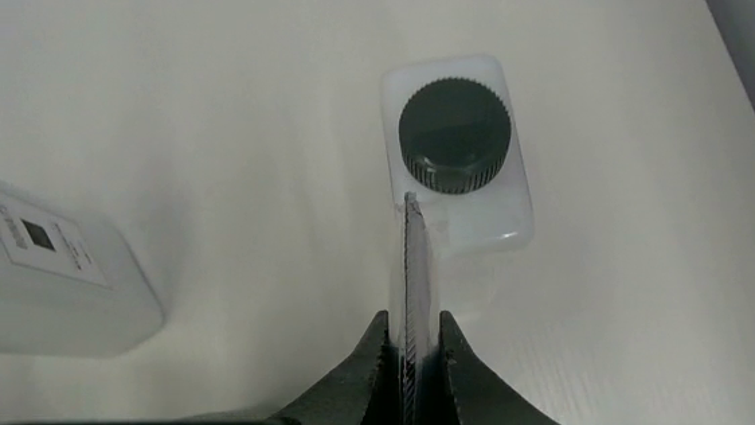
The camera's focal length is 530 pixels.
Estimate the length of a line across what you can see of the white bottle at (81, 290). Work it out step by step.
Real size ≈ 8.0 cm
Endpoints: (81, 214), (81, 355)
Apparent size = 355 - 214 = 141 px
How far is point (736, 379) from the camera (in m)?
0.316
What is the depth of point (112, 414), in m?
0.314
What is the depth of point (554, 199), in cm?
34.5
